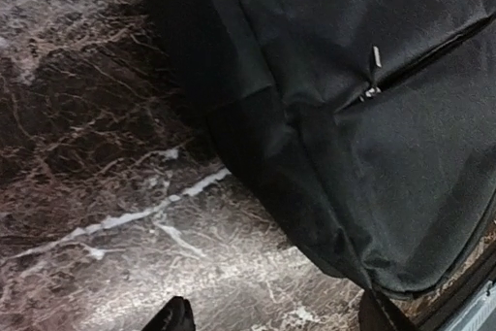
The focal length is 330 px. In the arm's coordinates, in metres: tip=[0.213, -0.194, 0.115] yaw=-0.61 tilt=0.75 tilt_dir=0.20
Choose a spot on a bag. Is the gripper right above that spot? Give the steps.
Bag: at (335, 33)
Going straight down, the gripper lands at: (179, 244)
Gap right in the picture ≈ 0.042 m
Gap up in the picture ≈ 0.100 m
Picture right, in the arm's axes = (cos(yaw), sin(yaw)) = (cos(-0.61), sin(-0.61)) = (0.820, -0.573)
Picture up, in the arm's axes = (-sin(yaw), cos(yaw)) = (0.573, 0.820)
Move = gap right × picture right + gap up × picture up = 0.042 × (0.820, -0.573) + 0.100 × (0.573, 0.820) = (0.092, 0.058) m
Target = tip + move = (0.213, -0.194) + (0.092, 0.058) = (0.305, -0.136) m
Length of the move = √(0.092² + 0.058²) = 0.109 m
Lined up (within 0.02 m)? 0.109 ≥ 0.02, so no
